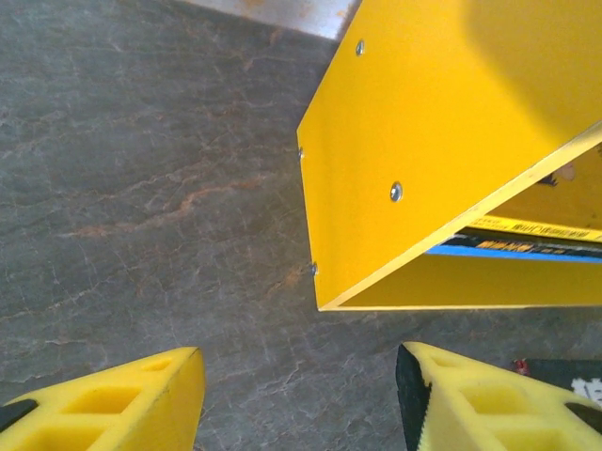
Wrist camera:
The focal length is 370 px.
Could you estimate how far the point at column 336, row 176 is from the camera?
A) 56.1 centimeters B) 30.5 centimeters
B)

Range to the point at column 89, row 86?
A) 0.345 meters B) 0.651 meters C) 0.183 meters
A)

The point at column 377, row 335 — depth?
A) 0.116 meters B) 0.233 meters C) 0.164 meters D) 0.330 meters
D)

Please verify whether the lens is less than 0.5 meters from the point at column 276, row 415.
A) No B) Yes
B)

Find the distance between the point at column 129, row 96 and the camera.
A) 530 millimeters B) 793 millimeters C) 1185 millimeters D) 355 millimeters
D)

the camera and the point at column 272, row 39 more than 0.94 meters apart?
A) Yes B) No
B)

